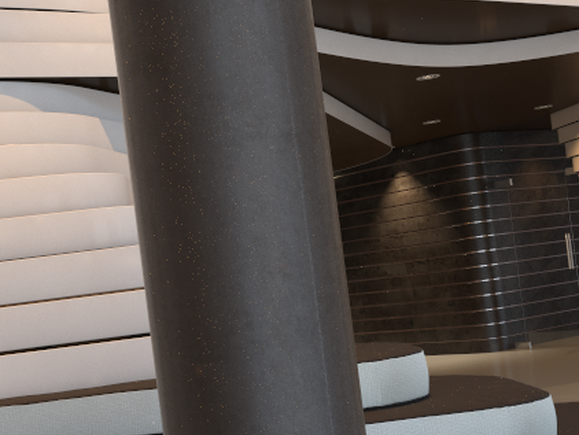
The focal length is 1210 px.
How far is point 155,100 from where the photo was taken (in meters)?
2.13

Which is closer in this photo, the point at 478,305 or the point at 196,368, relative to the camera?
the point at 196,368

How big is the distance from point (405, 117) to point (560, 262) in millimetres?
3130

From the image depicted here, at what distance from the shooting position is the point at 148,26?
7.01ft

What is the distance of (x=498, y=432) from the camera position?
396 centimetres

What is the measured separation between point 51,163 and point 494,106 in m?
8.02

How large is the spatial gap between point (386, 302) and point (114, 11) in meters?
14.1

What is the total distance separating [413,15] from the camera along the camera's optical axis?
27.7ft

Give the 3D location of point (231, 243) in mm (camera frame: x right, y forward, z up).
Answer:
(-101, 2085, -45)

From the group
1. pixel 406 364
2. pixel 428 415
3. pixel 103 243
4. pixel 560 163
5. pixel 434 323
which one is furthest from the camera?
pixel 434 323

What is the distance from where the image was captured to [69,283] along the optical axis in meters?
4.73

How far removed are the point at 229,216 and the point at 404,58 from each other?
736 cm

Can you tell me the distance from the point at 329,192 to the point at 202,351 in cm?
38

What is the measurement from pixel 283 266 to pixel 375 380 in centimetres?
219

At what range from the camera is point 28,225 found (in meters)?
4.89

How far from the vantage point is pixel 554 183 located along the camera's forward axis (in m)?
14.5

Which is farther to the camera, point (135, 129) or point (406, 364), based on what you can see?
point (406, 364)

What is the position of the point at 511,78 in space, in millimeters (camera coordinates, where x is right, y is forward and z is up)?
(1929, 10906, 1205)

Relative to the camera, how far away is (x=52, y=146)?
5498 millimetres

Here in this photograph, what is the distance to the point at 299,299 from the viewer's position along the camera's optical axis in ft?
6.91

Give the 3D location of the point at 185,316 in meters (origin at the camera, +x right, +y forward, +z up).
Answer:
(-0.18, 2.11, -0.17)

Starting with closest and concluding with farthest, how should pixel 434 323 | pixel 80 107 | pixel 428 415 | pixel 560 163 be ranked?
pixel 428 415
pixel 80 107
pixel 560 163
pixel 434 323

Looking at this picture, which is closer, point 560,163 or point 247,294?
point 247,294
